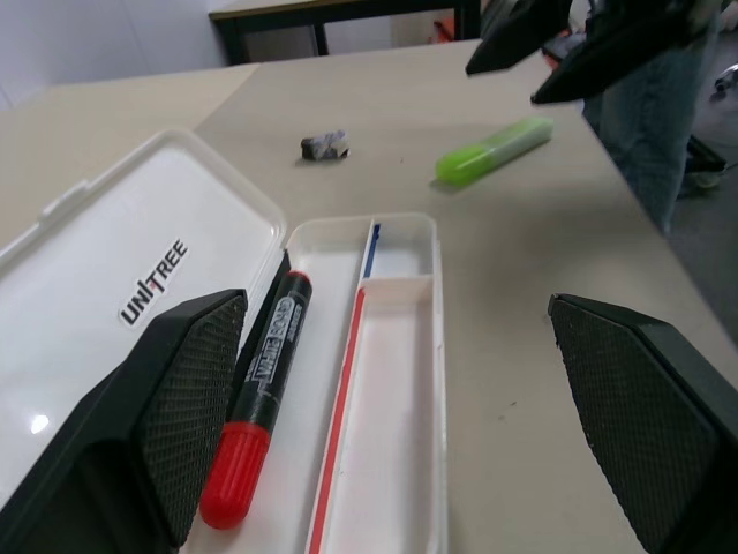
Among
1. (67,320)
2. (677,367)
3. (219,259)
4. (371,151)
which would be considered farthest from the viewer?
(371,151)

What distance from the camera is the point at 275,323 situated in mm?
190

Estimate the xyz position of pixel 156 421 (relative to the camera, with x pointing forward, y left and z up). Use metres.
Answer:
(0.061, 0.029, -0.020)

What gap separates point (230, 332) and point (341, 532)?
0.279ft

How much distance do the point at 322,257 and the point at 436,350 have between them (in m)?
0.095

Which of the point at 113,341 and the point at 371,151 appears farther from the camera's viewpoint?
the point at 371,151

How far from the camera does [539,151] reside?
1.053 feet

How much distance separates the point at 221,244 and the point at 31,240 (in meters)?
0.079

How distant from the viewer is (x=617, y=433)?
7.6 centimetres

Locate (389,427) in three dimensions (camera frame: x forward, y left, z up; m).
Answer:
(0.165, -0.007, -0.055)

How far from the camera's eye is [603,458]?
8.0 cm

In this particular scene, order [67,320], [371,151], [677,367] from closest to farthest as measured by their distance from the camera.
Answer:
[677,367]
[67,320]
[371,151]

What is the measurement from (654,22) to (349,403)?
0.220 m

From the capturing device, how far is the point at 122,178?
7.38 inches

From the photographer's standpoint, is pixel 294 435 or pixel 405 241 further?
pixel 405 241

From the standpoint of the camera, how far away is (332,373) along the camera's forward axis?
0.191m

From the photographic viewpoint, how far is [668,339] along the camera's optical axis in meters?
0.071

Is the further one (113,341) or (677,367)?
(113,341)

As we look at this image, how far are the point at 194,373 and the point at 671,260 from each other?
8.91 inches

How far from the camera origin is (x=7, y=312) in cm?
13.6

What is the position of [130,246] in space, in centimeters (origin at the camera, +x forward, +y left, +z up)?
(17.6, 9.3, 1.2)

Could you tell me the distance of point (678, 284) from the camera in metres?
0.203

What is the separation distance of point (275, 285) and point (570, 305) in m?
0.154
